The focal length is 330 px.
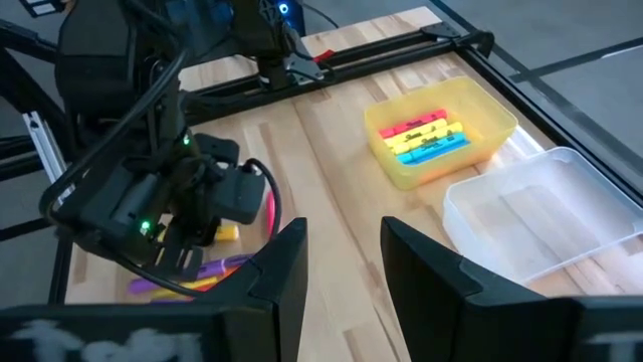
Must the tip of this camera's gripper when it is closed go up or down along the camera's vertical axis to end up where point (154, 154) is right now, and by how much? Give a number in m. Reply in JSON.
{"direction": "up", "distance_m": 0.037}

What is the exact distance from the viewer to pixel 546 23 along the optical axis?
2.219m

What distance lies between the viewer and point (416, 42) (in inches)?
26.51

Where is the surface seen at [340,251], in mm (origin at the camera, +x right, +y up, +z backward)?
(27, -94, -423)

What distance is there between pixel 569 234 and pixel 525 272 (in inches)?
3.27

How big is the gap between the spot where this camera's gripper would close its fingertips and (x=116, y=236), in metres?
0.191

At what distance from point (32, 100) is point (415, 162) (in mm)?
563

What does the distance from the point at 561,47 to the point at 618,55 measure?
30.0 centimetres

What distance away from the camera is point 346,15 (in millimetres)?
2475

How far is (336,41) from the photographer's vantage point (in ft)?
2.346

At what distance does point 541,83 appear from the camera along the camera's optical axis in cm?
185.0

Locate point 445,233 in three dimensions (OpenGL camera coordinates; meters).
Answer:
(0.164, -0.071, -0.426)

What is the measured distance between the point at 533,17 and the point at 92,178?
9.411 feet

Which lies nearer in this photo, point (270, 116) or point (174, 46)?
point (174, 46)

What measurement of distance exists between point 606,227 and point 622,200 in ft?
0.159

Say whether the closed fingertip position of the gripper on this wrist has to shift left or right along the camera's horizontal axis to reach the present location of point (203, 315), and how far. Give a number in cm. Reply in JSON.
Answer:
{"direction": "left", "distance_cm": 2.3}

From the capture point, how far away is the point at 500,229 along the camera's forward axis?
0.422 m

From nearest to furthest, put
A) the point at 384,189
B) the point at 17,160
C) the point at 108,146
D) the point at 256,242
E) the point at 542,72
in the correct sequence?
the point at 108,146
the point at 256,242
the point at 384,189
the point at 17,160
the point at 542,72

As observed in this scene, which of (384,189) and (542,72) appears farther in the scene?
(542,72)

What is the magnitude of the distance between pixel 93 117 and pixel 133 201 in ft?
0.226

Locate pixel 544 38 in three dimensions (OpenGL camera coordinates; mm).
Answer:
(1464, 912, -2116)

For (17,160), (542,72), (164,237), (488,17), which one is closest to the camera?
(164,237)

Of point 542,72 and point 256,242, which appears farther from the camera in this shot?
point 542,72

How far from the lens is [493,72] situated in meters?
0.592

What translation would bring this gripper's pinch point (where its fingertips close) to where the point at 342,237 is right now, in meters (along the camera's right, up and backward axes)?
(0.019, -0.059, -0.325)

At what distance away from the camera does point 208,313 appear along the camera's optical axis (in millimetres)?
36

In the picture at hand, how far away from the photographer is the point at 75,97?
9.05 inches
